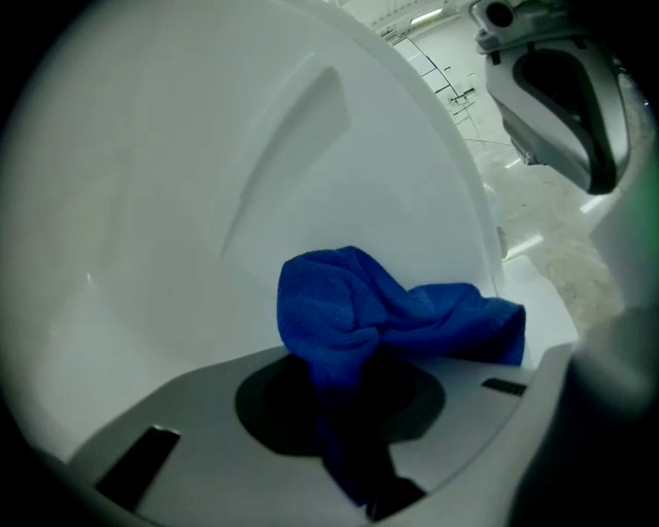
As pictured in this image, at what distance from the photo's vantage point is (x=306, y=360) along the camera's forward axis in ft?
0.243

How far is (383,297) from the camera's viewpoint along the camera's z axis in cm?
9.7

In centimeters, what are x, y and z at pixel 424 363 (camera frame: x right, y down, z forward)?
(4.4, 4.8, 5.9)

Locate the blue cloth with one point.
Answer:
(382, 318)

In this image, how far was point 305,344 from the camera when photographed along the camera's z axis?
74 millimetres

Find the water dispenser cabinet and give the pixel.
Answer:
[206, 185]

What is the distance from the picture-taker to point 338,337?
2.90 inches

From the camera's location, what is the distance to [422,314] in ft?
0.318

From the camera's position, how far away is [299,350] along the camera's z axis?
0.244 ft

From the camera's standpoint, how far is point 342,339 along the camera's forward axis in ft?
0.240

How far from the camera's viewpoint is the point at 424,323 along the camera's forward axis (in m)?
0.097
